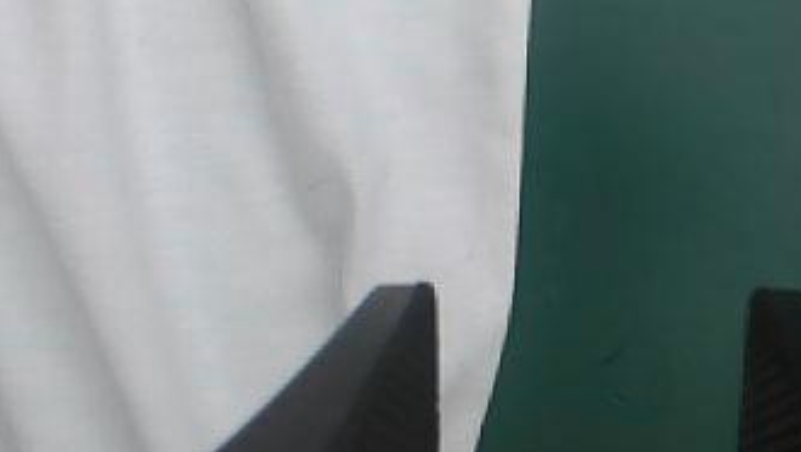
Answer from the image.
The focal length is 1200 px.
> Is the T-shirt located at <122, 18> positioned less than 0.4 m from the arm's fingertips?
Yes
